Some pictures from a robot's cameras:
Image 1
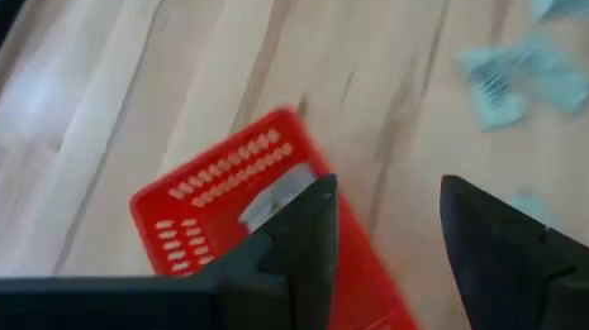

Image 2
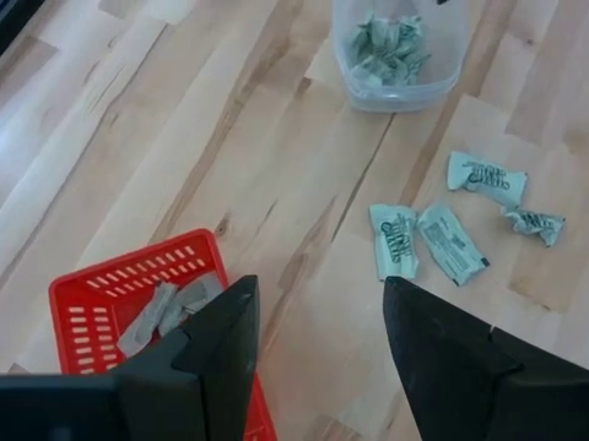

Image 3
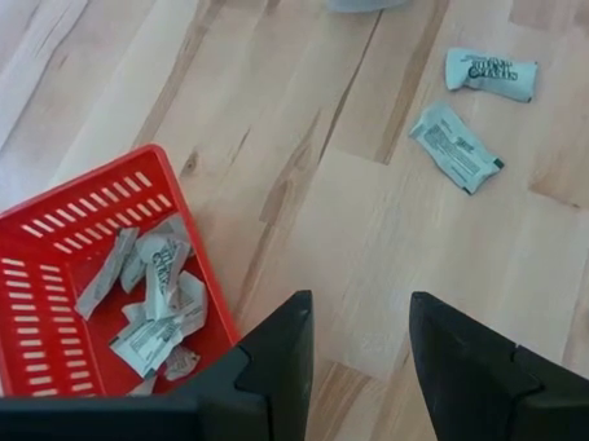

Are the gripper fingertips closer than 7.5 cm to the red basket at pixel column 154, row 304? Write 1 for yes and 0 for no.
0
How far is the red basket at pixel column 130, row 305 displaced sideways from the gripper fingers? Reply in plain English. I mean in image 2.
Estimate: 13.0 cm left.
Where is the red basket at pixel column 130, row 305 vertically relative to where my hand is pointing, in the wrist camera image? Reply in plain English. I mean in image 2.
I'd say 10.7 cm down.
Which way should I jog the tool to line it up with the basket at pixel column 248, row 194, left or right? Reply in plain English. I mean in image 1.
The answer is left.
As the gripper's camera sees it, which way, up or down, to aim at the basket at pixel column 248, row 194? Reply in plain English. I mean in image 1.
Down, toward the basket at pixel column 248, row 194.
